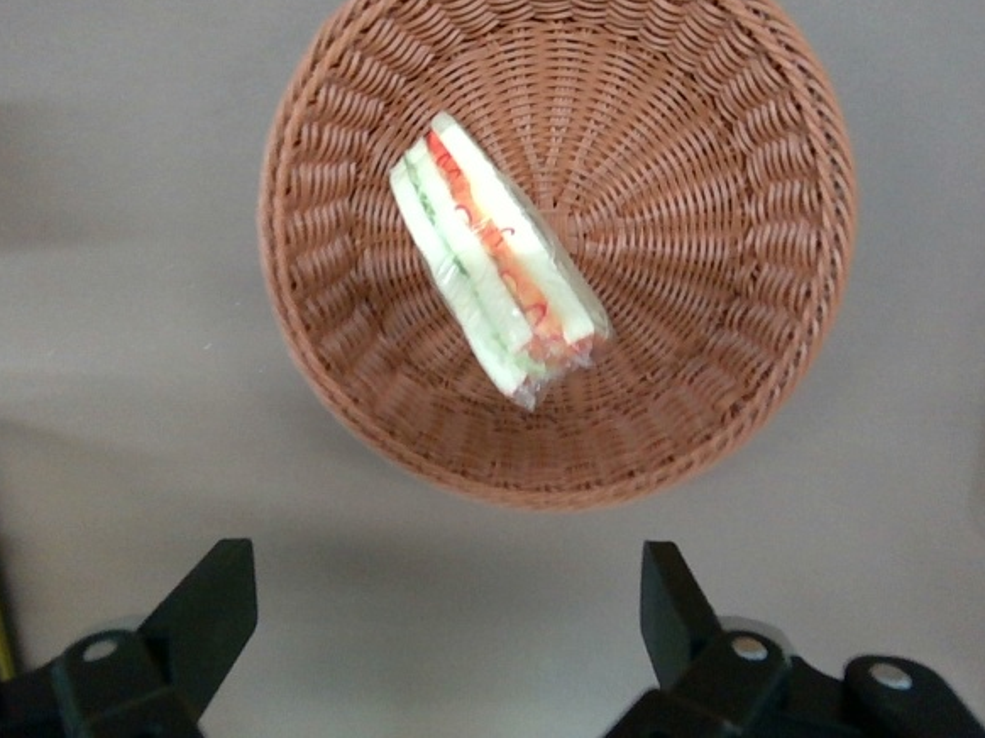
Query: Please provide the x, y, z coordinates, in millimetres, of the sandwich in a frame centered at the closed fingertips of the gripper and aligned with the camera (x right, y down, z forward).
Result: 10, -85, 117
